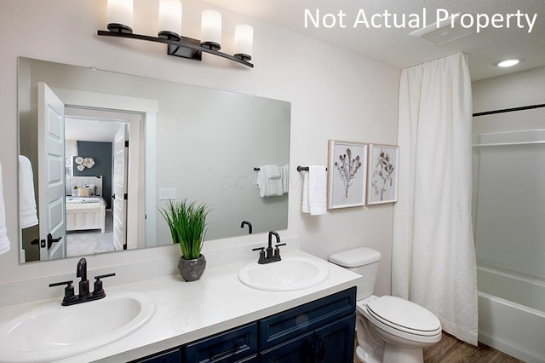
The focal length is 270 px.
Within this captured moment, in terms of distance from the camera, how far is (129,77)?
1.35m

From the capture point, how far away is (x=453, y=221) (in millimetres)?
2164

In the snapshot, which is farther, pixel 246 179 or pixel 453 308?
pixel 453 308

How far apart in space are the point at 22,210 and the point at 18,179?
133 millimetres

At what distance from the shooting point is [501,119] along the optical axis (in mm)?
2723

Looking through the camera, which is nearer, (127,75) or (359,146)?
(127,75)

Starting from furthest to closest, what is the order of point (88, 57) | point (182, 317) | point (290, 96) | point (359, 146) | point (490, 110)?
1. point (490, 110)
2. point (359, 146)
3. point (290, 96)
4. point (88, 57)
5. point (182, 317)

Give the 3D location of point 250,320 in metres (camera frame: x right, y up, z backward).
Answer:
(-0.09, -0.58, -1.13)

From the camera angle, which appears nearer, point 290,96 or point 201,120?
point 201,120

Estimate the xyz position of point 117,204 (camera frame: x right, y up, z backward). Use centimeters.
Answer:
(-81, -12, -143)

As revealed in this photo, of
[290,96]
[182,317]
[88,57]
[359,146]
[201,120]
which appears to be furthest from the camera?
[359,146]

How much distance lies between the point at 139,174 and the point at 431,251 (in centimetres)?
231

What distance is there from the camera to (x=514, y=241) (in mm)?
2646

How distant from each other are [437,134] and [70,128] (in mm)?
2523

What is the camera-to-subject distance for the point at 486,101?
9.37ft

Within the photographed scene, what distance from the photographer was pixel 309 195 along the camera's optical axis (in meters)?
1.89

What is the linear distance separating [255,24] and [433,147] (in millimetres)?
1723

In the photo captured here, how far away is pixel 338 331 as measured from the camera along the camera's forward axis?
147 cm

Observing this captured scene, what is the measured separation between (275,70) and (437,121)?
1451mm

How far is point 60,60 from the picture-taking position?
3.93ft

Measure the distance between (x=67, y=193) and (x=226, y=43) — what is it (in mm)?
1156

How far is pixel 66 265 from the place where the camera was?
1.23 m

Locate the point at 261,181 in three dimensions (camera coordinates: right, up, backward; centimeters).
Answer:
(-7, 0, -180)
